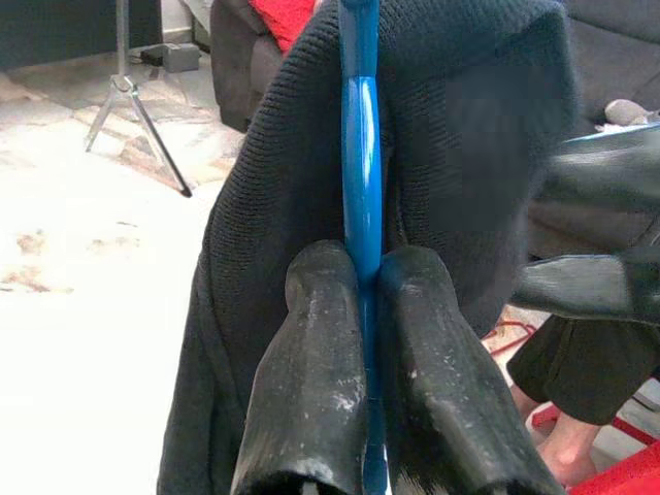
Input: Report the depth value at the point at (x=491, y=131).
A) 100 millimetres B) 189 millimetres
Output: A
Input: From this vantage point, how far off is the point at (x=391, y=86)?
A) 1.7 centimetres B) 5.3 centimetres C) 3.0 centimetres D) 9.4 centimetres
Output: D
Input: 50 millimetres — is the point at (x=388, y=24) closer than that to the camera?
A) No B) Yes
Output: A
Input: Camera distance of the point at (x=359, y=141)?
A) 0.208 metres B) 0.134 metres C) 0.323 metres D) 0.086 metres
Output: D
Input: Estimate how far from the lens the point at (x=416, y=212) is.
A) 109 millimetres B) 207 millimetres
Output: A
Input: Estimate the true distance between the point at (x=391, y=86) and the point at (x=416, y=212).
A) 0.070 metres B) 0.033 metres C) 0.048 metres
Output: B
